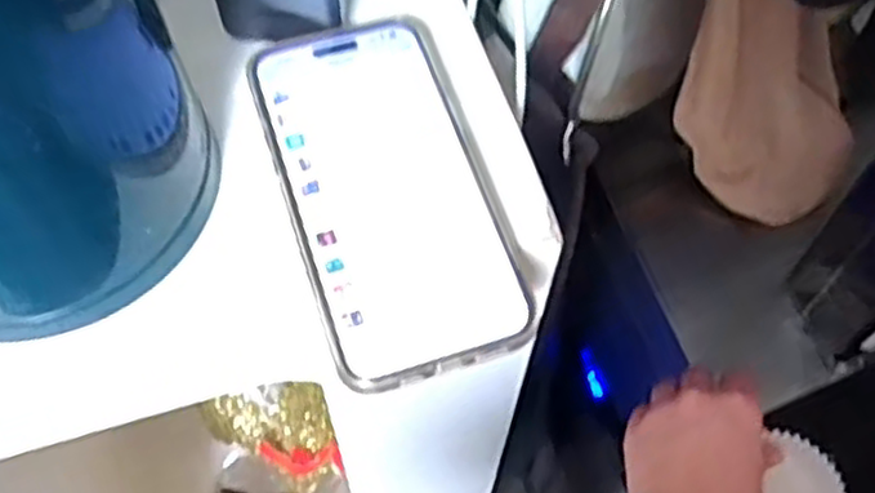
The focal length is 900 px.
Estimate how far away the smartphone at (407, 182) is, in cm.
36.9
